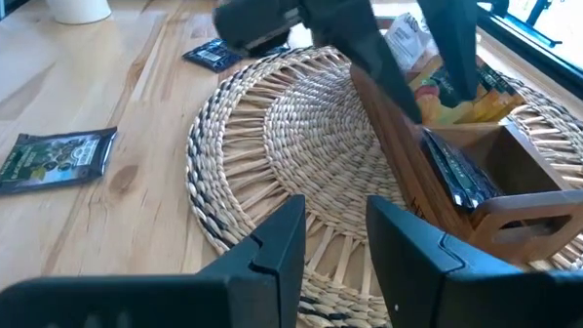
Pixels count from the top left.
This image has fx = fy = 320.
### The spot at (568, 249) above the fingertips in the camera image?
no

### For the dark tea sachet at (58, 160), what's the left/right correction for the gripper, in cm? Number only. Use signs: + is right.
-21.3

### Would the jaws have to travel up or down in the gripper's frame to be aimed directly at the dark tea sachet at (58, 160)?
down

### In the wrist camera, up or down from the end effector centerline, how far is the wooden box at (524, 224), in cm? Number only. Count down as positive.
4.2

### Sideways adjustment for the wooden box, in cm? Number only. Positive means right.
10.8

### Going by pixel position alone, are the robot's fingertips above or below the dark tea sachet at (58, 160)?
below

